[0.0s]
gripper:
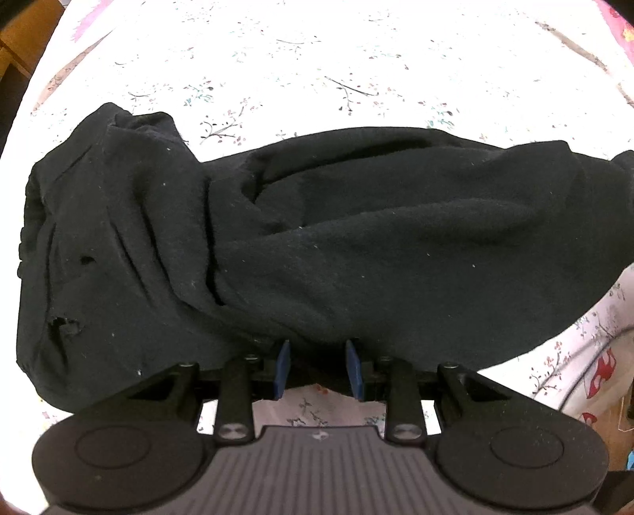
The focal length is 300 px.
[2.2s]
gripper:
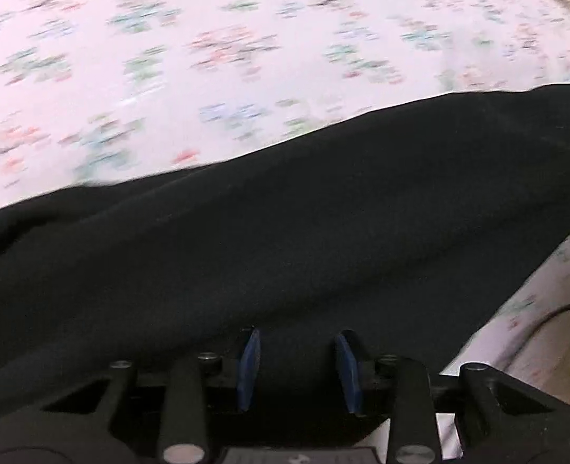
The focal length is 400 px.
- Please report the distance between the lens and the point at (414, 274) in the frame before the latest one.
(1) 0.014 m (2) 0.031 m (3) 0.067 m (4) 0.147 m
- 4
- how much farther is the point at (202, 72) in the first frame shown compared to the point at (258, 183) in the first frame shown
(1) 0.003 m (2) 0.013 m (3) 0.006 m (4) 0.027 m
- 4
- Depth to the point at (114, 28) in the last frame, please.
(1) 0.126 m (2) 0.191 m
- 2
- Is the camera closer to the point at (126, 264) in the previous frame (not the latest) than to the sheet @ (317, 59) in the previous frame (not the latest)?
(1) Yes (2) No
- 1
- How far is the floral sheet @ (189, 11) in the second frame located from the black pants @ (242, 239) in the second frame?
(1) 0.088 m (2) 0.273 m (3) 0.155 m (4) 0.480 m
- 3
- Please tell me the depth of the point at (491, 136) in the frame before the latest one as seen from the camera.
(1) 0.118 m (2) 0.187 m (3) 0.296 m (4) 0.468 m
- 2
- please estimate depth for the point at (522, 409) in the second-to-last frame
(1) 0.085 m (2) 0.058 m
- 2
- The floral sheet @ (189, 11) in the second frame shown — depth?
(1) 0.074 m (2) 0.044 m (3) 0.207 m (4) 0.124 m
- 3
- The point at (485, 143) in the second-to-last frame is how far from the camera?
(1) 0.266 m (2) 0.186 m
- 2
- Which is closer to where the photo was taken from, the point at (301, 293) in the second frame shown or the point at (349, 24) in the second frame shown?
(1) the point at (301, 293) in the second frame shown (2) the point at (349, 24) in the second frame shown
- 1
